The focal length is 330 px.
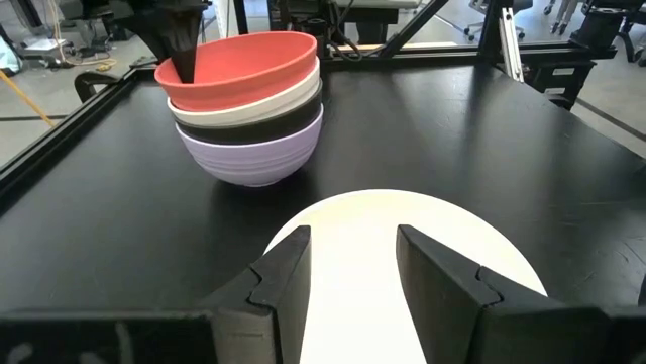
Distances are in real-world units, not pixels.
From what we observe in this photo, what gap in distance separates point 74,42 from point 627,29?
15.195 feet

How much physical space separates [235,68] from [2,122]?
3017 mm

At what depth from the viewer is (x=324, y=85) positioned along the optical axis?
596 mm

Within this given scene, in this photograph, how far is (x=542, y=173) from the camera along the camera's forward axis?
374 millimetres

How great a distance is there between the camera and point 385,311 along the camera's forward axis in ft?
0.763

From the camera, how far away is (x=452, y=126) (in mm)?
464

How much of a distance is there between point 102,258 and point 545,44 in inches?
35.09

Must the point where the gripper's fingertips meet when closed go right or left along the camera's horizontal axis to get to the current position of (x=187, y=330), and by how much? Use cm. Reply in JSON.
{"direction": "left", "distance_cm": 2.5}

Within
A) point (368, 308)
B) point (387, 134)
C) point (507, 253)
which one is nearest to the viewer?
point (507, 253)

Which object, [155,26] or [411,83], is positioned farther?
[411,83]

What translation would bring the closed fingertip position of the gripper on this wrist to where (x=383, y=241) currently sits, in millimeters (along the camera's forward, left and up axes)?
(149, -35, -25)

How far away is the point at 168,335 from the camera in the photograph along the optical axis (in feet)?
0.117

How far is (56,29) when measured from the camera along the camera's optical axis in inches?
134.60

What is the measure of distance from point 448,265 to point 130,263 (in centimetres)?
29.1

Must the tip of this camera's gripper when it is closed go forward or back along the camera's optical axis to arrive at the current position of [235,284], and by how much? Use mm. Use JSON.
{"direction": "back", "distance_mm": 42}

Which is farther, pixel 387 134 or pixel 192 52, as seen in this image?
pixel 387 134

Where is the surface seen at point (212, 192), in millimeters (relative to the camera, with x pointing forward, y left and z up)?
(358, 124, -8)

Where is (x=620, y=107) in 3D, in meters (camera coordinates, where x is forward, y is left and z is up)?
(2.423, -2.208, 0.580)

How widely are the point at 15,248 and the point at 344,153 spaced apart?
0.346 meters

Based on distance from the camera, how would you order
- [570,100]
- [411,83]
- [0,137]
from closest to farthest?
[411,83], [570,100], [0,137]

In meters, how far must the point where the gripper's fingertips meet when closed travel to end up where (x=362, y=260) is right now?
0.153

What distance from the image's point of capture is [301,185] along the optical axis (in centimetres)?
36.5

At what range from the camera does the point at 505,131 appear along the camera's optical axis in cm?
45.0

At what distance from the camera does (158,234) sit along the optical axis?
0.311m

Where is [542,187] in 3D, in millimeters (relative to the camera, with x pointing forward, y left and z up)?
(352, -236, -3)

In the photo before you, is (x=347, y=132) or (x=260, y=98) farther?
(x=347, y=132)

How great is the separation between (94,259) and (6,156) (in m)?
2.452
